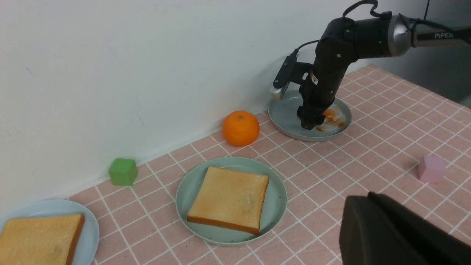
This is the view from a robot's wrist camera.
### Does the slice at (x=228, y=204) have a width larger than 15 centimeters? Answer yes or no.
no

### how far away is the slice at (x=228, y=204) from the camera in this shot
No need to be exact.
It's 22 inches away.

